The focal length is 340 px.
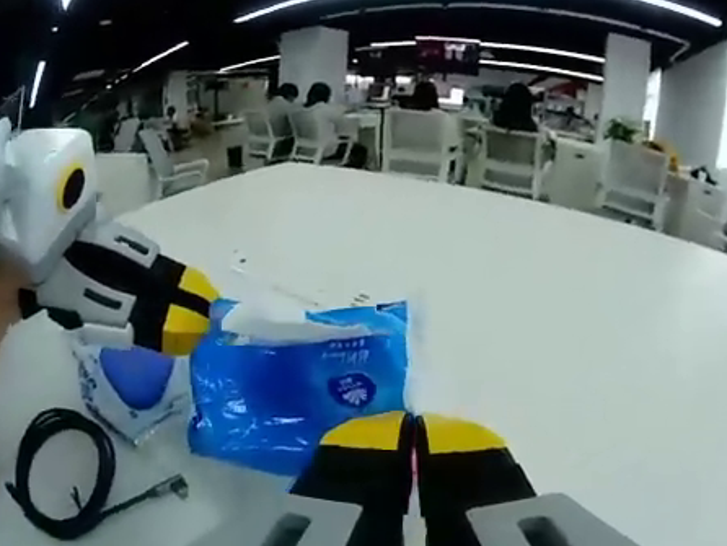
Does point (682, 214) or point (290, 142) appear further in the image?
point (290, 142)

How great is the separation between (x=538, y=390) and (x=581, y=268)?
0.969ft

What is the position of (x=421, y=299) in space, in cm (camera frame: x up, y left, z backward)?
(-3.1, -6.8, -40.2)

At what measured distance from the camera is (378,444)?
0.087 m

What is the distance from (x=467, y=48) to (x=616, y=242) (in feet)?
11.249

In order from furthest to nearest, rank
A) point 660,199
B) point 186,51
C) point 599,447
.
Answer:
point 186,51, point 660,199, point 599,447

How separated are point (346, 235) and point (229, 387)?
441 mm

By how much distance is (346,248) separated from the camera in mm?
530

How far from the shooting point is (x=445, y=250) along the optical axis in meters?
0.524

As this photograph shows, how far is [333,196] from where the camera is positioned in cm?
78.5

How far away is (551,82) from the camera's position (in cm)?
418.8

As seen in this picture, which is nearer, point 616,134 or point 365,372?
point 365,372

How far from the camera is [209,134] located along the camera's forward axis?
4528mm

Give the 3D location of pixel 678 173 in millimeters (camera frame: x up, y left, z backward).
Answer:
(862, -2695, -1964)

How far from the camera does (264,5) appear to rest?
12.280 ft

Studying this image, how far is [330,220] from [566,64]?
18.141 ft

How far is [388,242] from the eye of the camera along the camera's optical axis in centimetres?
54.9

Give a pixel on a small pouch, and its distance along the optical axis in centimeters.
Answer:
(136, 382), 25.0 centimeters
